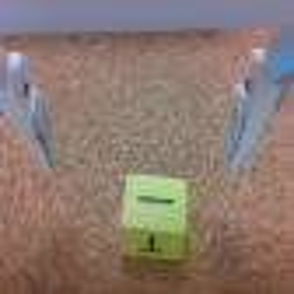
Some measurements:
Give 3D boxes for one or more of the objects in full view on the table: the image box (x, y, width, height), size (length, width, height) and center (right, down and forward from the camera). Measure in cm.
- yellow cube: [122, 175, 67, 84], [3.6, 3.4, 3.5], [0.5, 4.1, 21.1] cm

